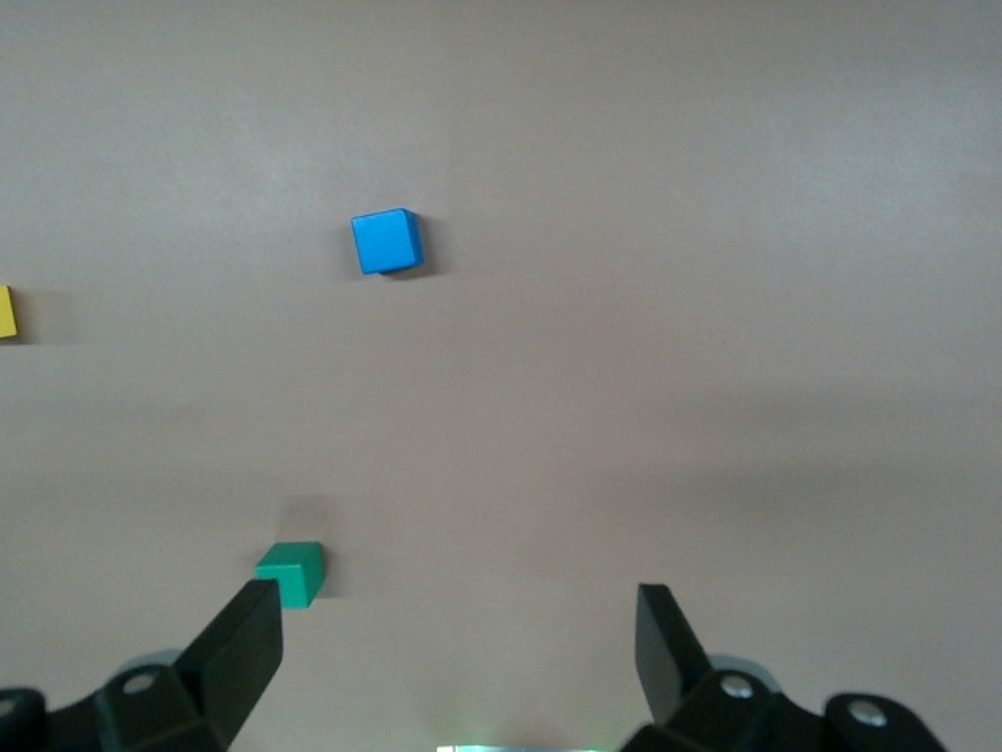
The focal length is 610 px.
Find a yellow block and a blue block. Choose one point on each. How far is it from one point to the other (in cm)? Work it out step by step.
Yellow block: at (8, 328), depth ≈ 59.0 cm
Blue block: at (387, 238), depth ≈ 52.6 cm
Difference in the image plane ≈ 39.3 cm
Depth difference = 59.0 - 52.6 = 6.4 cm
Straight-line distance = √(difference in the image plane² + depth difference²) = √(39.3² + 6.4²) = 39.8 cm
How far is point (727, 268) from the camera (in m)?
0.565
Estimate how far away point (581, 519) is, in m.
0.620
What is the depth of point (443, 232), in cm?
56.7
